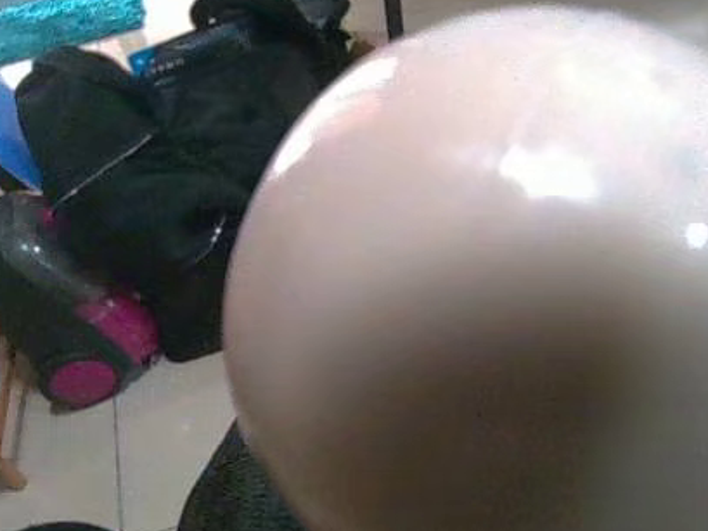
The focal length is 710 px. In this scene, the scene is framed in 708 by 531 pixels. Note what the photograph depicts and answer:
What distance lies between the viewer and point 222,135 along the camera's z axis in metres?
0.945

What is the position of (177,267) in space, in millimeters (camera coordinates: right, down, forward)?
(-217, 2, 886)

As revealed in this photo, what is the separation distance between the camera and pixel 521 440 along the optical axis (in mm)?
49

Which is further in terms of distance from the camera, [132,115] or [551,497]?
[132,115]

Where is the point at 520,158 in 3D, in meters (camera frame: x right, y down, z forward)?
(0.012, -0.008, 0.050)

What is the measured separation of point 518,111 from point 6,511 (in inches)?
41.92

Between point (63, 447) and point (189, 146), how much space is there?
0.458 meters

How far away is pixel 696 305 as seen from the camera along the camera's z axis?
48 mm

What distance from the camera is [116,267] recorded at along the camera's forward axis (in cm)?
91.3

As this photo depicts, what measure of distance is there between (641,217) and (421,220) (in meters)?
0.015

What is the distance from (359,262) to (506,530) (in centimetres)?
2.3

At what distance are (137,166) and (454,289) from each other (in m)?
0.892

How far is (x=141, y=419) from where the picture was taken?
1005mm

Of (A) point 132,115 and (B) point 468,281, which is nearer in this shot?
(B) point 468,281

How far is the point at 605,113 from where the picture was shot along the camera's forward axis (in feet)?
0.170

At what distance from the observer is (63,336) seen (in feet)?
3.089

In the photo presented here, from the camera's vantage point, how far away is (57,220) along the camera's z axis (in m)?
0.899

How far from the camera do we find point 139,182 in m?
0.874

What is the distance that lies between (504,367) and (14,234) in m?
0.962

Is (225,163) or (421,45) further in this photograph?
(225,163)

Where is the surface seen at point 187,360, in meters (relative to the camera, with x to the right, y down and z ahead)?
(-0.245, 0.141, 1.058)
